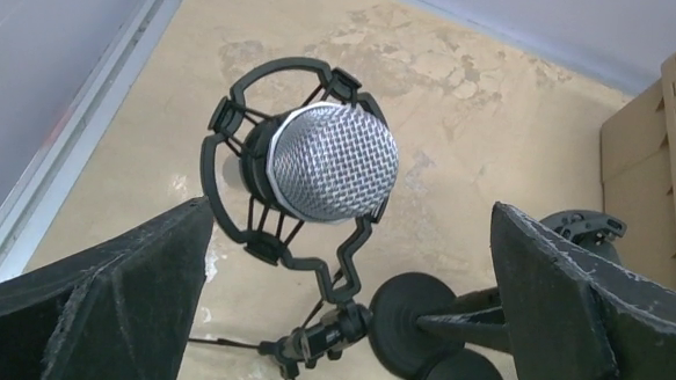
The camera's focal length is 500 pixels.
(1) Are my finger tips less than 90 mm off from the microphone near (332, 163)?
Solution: yes
